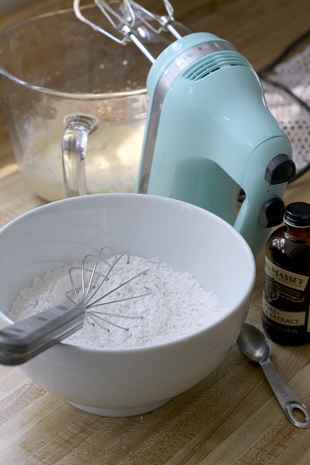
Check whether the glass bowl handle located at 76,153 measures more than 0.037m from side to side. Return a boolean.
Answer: False
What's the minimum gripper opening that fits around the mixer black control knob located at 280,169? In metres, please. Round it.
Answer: 0.03m.
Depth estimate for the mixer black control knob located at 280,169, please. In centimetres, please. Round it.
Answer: 74cm.
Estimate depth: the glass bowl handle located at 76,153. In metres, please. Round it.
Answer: 0.84m.
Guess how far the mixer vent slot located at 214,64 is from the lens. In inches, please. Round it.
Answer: 31in.
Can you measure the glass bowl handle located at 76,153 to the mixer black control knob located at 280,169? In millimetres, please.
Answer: 220mm.
